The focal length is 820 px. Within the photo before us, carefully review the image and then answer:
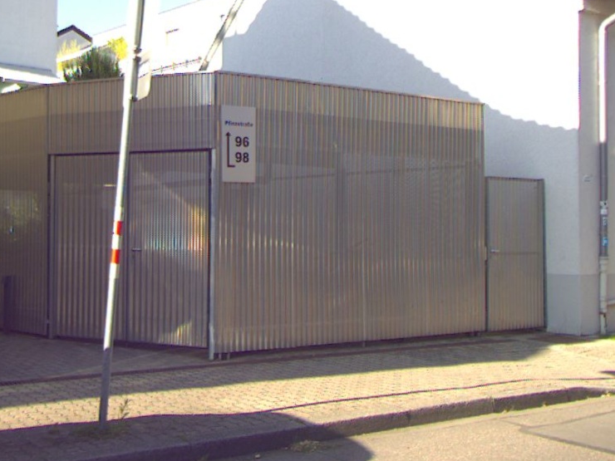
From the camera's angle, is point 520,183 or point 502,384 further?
point 520,183

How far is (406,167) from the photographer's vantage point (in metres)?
10.6

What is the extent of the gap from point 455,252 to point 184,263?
4017 millimetres

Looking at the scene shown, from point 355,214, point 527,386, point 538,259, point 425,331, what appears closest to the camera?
point 527,386

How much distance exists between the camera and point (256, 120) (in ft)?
29.7

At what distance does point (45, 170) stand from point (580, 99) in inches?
291

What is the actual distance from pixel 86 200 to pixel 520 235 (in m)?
6.31

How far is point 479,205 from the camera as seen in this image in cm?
1140

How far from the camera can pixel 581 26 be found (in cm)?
1204

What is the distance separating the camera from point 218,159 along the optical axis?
873 cm

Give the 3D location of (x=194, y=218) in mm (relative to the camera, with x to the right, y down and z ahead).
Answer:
(-1218, -127, 8736)

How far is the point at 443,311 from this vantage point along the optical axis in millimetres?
10933

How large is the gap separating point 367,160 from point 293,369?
2.61 metres

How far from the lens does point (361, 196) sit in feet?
32.9

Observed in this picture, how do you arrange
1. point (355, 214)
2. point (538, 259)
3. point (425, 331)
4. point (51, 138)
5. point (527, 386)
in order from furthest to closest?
point (538, 259) > point (425, 331) > point (355, 214) > point (51, 138) > point (527, 386)

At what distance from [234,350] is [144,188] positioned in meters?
1.98

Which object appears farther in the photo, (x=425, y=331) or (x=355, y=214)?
(x=425, y=331)

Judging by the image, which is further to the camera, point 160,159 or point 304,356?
point 304,356

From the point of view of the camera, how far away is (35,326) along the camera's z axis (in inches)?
375

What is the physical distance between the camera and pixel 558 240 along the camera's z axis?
12.2m

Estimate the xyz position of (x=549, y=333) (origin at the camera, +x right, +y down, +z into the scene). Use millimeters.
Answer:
(3316, 1367, 12248)

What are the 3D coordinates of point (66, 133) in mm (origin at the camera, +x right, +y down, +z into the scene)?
(-2805, -1090, 9211)

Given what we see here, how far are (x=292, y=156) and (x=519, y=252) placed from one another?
439 centimetres
